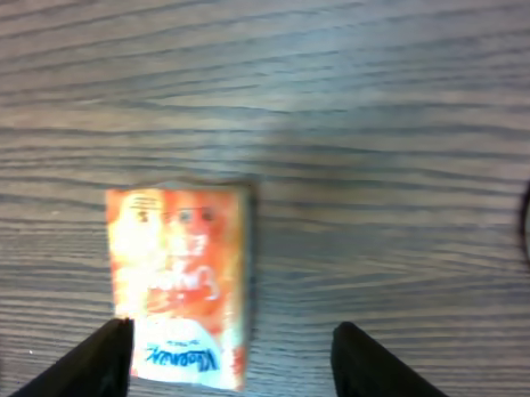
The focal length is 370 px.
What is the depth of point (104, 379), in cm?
7.7
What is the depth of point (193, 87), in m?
0.150
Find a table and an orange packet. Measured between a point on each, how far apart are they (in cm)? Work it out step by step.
Table: at (388, 136), depth: about 14.1 cm
Orange packet: at (178, 284), depth: about 13.4 cm
Gap in the image plane: about 9.6 cm
Depth gap = 14.1 - 13.4 = 0.7 cm
Straight-line distance = sqrt(gap in the image plane^2 + depth gap^2) = sqrt(9.6^2 + 0.7^2) = 9.6 cm
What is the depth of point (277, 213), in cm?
15.2
